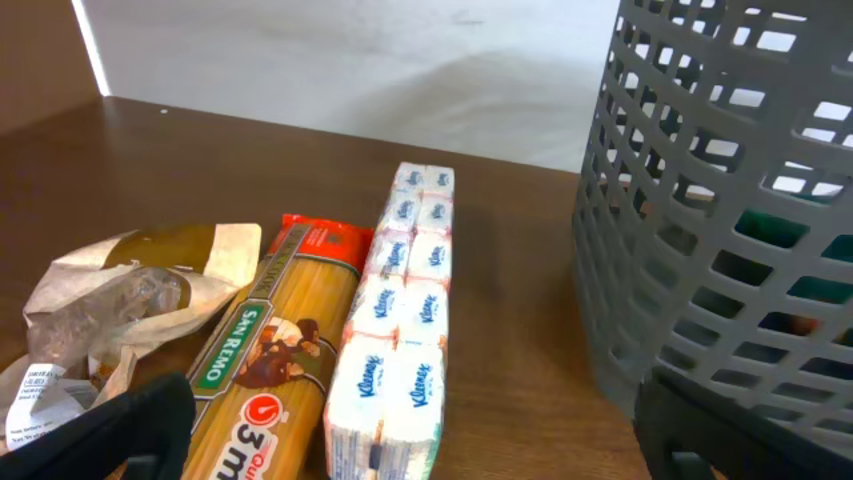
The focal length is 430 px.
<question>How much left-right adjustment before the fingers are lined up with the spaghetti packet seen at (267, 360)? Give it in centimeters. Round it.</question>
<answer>9 left</answer>
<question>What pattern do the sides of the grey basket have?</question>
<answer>Rows of rounded rectangular holes</answer>
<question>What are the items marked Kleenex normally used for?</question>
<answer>Wiping or blowing the nose</answer>
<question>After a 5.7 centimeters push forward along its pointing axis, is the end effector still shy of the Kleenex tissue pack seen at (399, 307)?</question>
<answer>Yes.</answer>
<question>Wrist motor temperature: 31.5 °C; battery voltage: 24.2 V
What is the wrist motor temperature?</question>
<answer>The wrist motor temperature is 31.5 °C.</answer>
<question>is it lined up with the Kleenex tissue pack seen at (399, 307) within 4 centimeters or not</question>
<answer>No.</answer>
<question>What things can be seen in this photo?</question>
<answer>A crumpled paper bag, a packet of pasta, a stack of tissue packs and a grey plastic basket are on a brown surface, with dark gripper fingers at the bottom edge.</answer>
